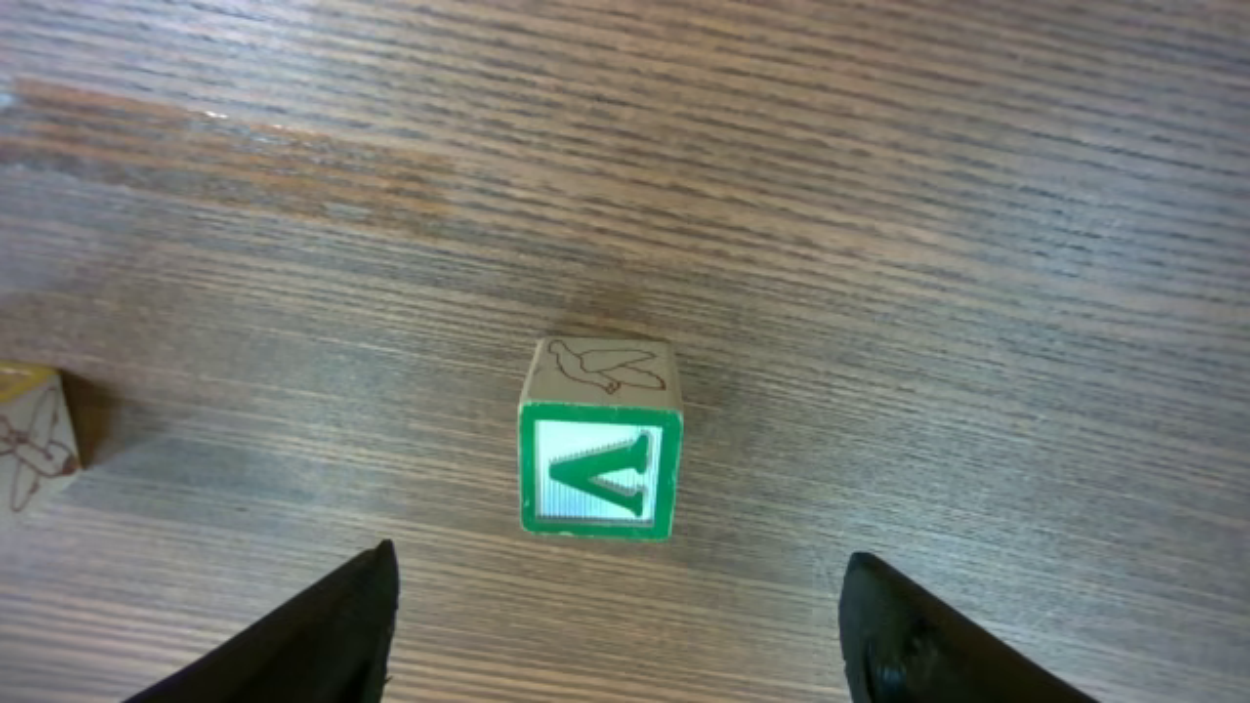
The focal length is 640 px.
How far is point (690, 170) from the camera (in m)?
0.124
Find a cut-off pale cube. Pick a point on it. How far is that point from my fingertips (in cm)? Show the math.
Where the fingertips would meet: at (617, 582), depth ≈ 9.5 cm
Cut-off pale cube: at (30, 440), depth ≈ 14.0 cm
Ahead = object depth − fingertip depth = 14.0 − 9.5 = 4.5 cm
Right of the fingertips ≈ -13.1 cm
Down from the fingertips ≈ -1.5 cm
Straight-line distance = √(ahead² + right² + down²) = √(4.5² + (-13.1)² + (-1.5)²) = 13.9 cm
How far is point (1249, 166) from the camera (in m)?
0.121
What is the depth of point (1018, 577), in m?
0.165
